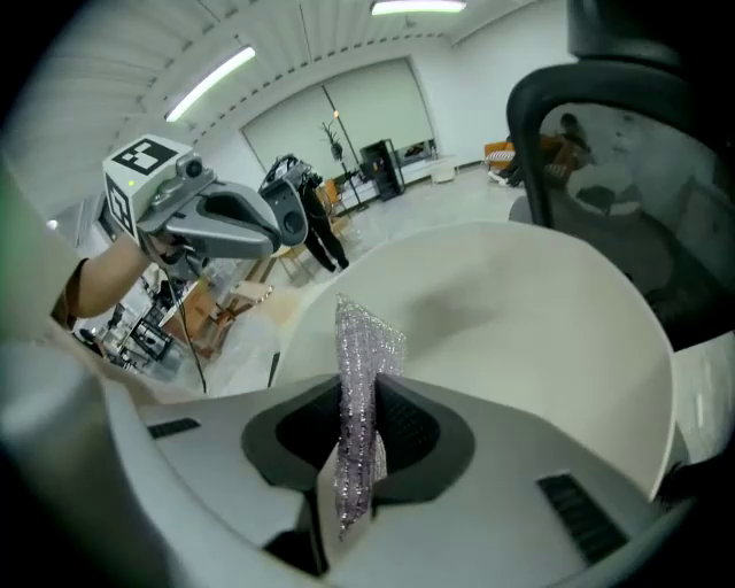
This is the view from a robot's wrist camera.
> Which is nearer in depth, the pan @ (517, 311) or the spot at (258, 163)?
the pan @ (517, 311)
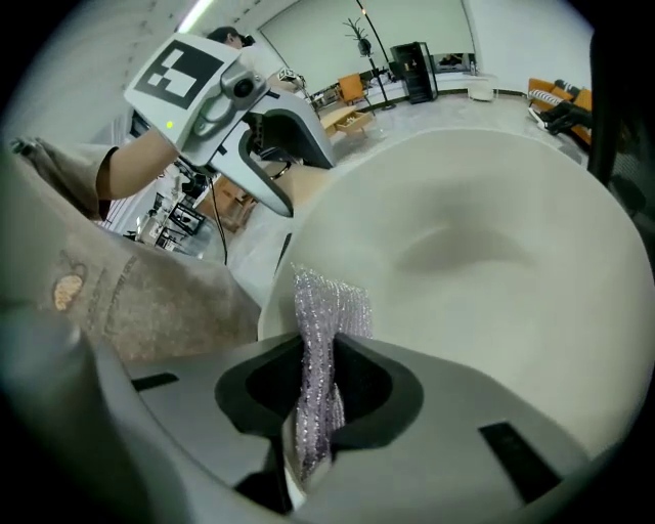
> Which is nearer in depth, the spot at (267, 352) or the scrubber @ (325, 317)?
the spot at (267, 352)
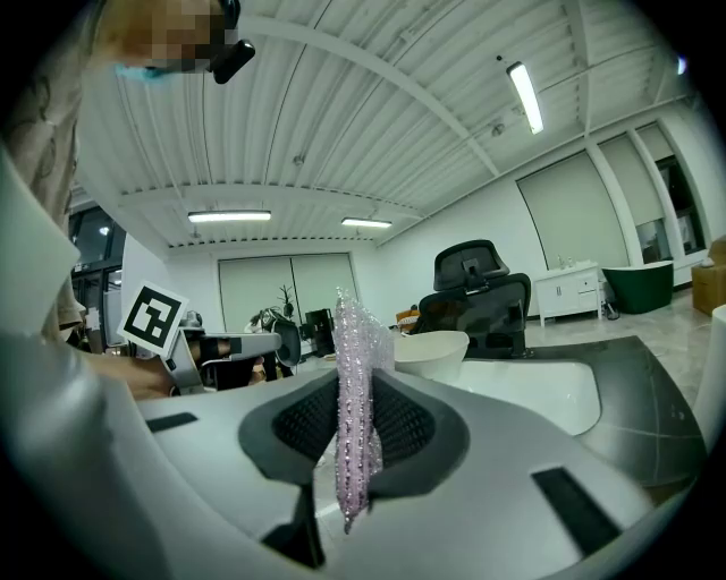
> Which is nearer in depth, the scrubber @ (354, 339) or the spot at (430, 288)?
the scrubber @ (354, 339)
